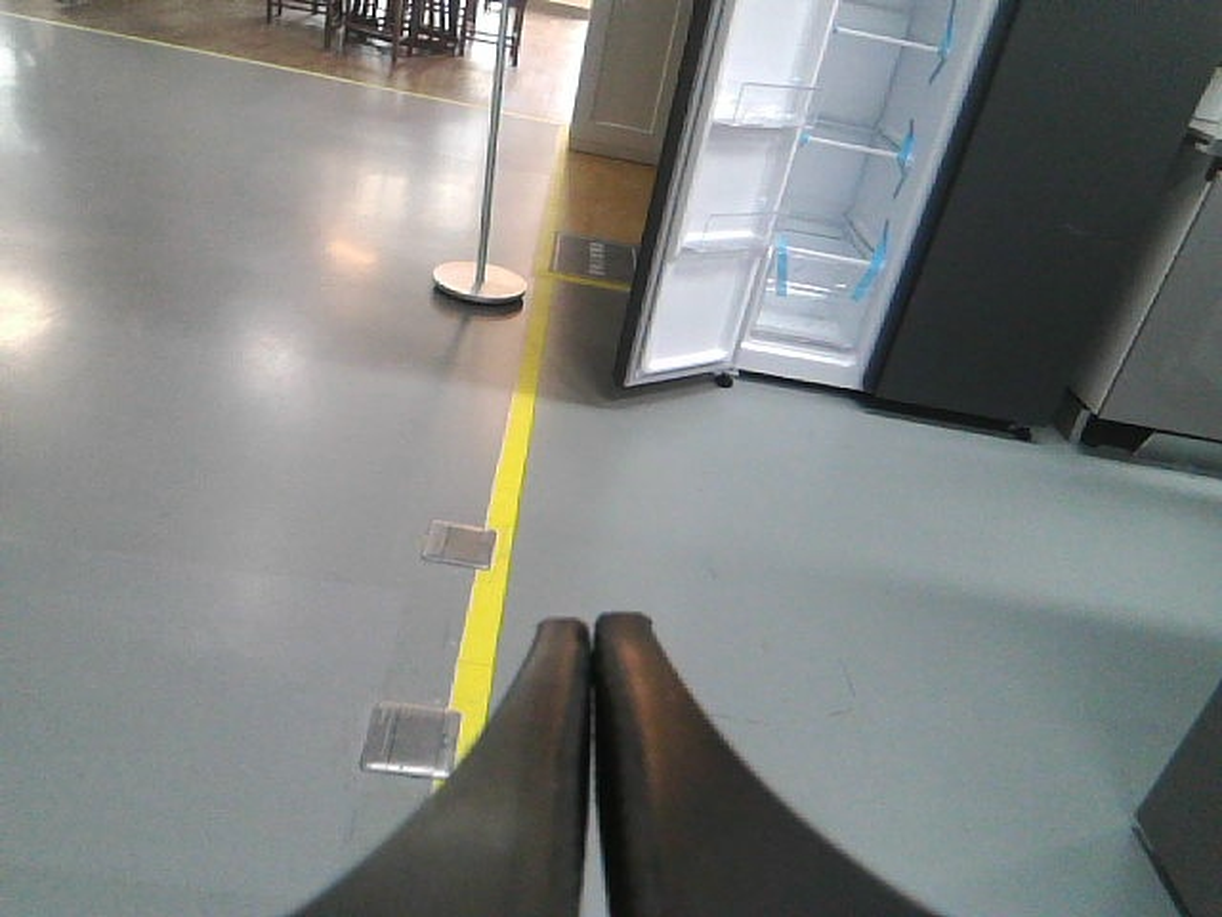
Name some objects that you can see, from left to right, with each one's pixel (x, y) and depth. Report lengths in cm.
metal stand pole: [478, 281], 272.0 cm
open black refrigerator: [921, 203], 231.3 cm
stainless steel appliance: [1158, 365], 242.5 cm

